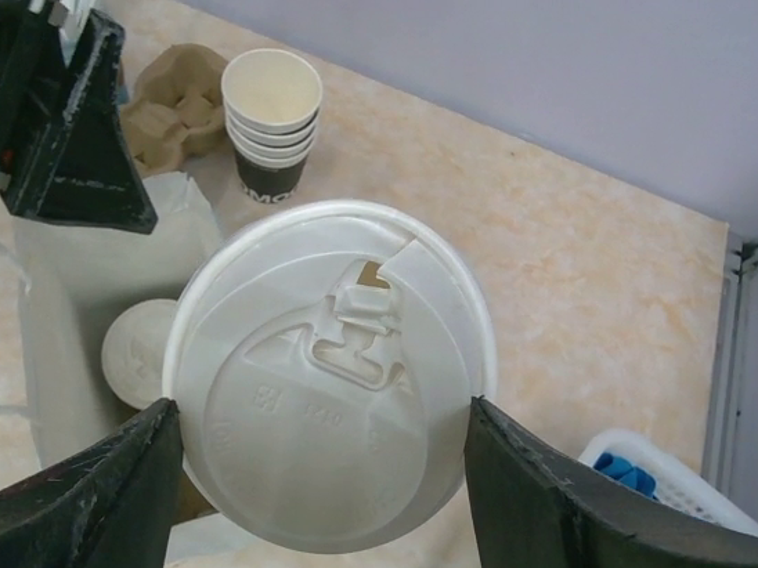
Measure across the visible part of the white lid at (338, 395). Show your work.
Real size ≈ 8.6 cm
Edges: (283, 213), (383, 542)
Apparent size = √((383 − 283)² + (542 − 213)²) = 344 px
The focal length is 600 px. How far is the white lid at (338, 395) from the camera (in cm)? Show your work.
Depth = focal length × real size ÷ apparent size = 600 × 8.6 ÷ 344 = 15.0 cm
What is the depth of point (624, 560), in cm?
6.5
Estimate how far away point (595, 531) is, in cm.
7.3
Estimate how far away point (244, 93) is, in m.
0.54
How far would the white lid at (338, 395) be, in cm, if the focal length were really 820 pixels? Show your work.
Depth = focal length × real size ÷ apparent size = 820 × 8.6 ÷ 344 = 20.5 cm
